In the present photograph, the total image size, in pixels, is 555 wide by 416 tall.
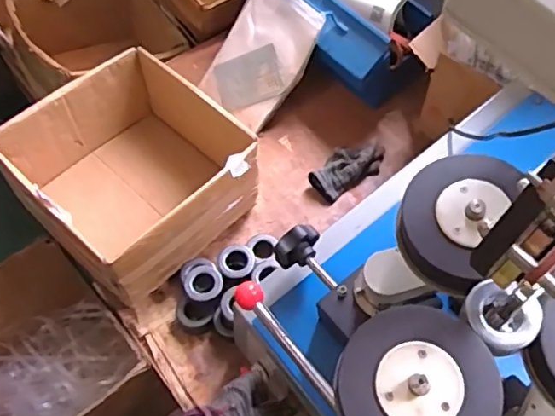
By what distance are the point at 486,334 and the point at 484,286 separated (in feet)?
0.14

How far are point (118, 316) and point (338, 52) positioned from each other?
0.62 meters

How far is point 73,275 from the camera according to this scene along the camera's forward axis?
1079mm

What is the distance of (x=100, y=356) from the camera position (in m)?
1.09

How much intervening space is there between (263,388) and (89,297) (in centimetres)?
52.4

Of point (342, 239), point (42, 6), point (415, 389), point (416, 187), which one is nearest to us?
point (415, 389)

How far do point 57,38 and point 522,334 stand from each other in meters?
1.34

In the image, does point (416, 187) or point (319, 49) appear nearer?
point (416, 187)

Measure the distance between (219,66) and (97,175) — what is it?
1.094 feet

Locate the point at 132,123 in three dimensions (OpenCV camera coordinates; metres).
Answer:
(-0.285, -0.167, 1.104)

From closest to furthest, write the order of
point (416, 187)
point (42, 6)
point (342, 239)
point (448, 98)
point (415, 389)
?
point (415, 389)
point (416, 187)
point (342, 239)
point (448, 98)
point (42, 6)

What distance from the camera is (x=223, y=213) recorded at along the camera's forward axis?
934 millimetres

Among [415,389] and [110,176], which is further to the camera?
[110,176]

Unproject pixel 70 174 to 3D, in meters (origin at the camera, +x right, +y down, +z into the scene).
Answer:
(-0.383, -0.062, 1.040)

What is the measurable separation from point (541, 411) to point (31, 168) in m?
0.88

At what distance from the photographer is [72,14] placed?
54.25 inches

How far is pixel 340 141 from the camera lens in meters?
1.12

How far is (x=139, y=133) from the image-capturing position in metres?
1.12

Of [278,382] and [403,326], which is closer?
[403,326]

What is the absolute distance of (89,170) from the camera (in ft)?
3.44

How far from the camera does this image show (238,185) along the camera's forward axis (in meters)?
0.91

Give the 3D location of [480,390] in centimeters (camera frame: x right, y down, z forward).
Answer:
(16.8, 15.1, 45.4)

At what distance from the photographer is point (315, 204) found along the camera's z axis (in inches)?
41.25
